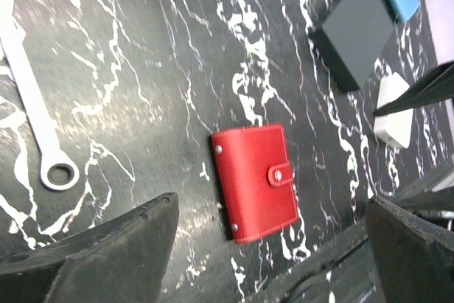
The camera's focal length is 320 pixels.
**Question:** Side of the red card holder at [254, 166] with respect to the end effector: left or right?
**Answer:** left

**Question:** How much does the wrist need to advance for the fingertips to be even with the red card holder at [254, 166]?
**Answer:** roughly 110 millimetres

